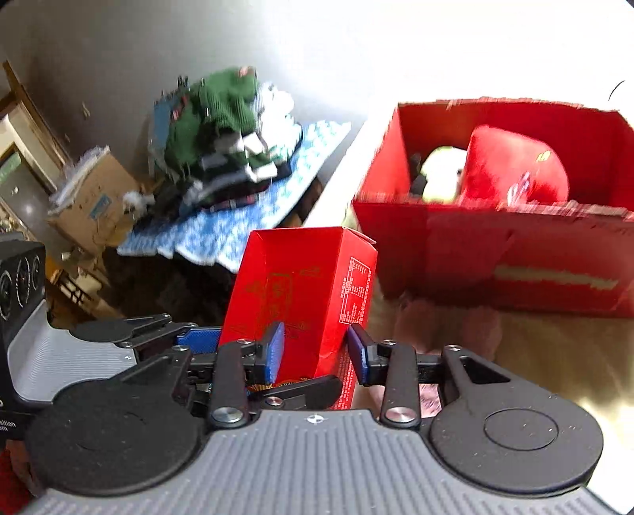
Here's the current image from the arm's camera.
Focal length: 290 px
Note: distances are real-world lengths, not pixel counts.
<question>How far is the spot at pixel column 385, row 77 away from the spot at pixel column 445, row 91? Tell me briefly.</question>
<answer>Roughly 14.5 cm in a straight line.</answer>
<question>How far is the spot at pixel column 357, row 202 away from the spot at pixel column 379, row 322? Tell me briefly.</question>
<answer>Roughly 13.3 cm in a straight line.</answer>
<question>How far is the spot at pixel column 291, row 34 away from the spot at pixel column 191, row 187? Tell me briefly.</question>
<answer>Roughly 45.6 cm in a straight line.</answer>
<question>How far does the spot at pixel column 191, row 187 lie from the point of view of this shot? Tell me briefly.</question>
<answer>Close to 55.1 cm.</answer>
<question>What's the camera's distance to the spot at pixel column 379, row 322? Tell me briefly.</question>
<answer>28.6 cm from the camera.</answer>
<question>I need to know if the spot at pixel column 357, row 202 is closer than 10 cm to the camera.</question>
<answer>no</answer>
